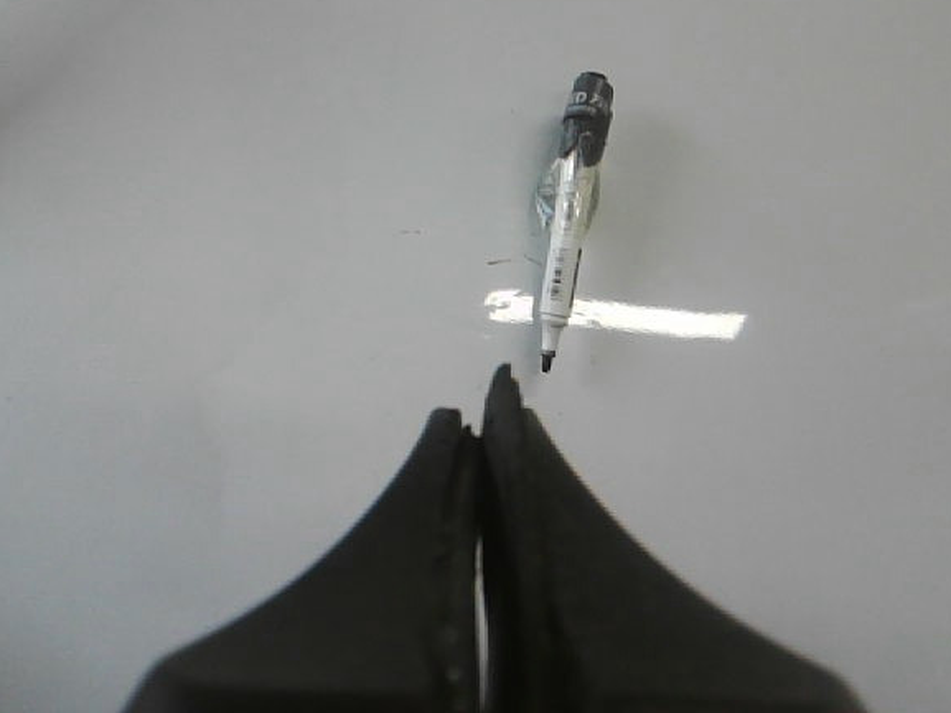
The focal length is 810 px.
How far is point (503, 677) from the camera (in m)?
0.090
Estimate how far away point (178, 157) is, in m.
0.383
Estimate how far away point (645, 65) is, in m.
0.403
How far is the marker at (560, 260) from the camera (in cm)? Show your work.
Real span ≈ 13.7 cm
Edges: (543, 369), (591, 73)
Span in pixels = √((591 − 543)² + (369 − 73)²) = 300 px
Distance from the camera = focal length × real span ÷ span in pixels = 810 × 13.7 ÷ 300 = 37.0 cm
